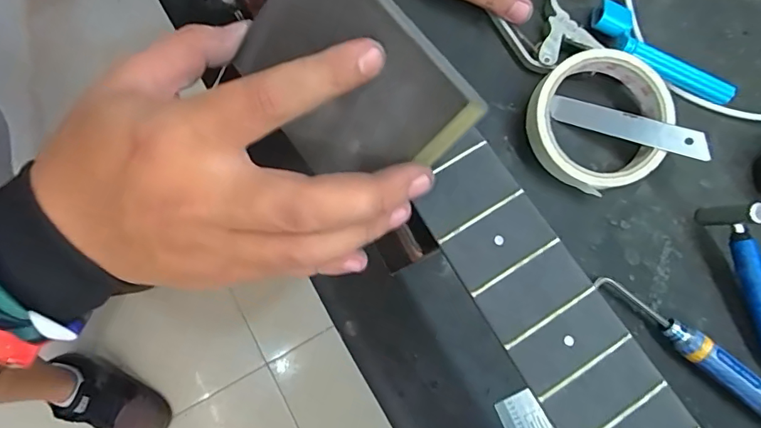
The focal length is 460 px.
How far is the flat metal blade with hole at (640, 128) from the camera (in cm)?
31.5
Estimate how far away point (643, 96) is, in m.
0.30
